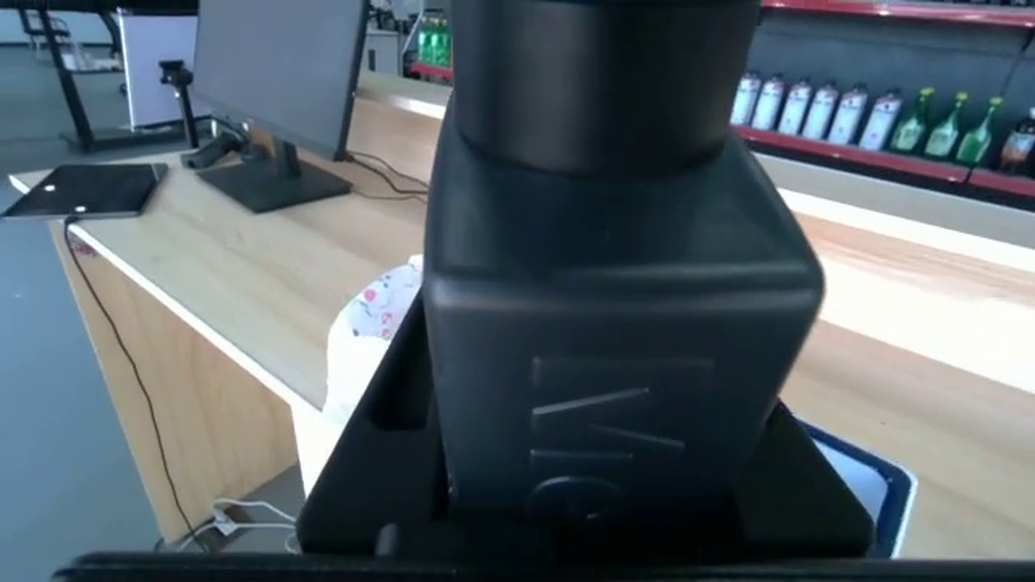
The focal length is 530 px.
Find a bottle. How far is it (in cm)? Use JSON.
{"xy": [975, 143], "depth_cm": 164.3}
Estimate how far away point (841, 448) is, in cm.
33.0
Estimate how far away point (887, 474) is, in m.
0.32
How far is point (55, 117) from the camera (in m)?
3.57
